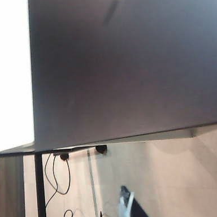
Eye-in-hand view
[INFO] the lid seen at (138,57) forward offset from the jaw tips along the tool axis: 73 millimeters
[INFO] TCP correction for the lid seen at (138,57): 42 millimeters to the right and 17 millimeters up
